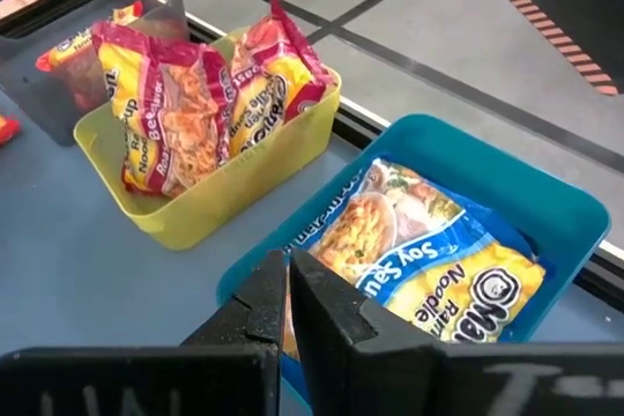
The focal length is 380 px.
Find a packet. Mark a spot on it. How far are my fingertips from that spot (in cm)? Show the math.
Where the fingertips would meet: at (295, 270), depth ≈ 10.9 cm
Packet: at (169, 82), depth ≈ 25.7 cm
Forward = object depth − fingertip depth = 25.7 − 10.9 = 14.8 cm
Right of the fingertips ≈ -7.2 cm
Down from the fingertips ≈ -10.3 cm
Distance = √(forward² + right² + down²) = √(14.8² + (-7.2)² + (-10.3)²) = 19.4 cm
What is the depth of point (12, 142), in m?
0.402
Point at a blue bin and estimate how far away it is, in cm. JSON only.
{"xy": [558, 215], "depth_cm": 21.1}
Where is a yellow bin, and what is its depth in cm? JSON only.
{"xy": [179, 220], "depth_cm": 25.8}
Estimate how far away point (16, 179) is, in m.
0.368
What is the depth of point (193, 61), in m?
0.238
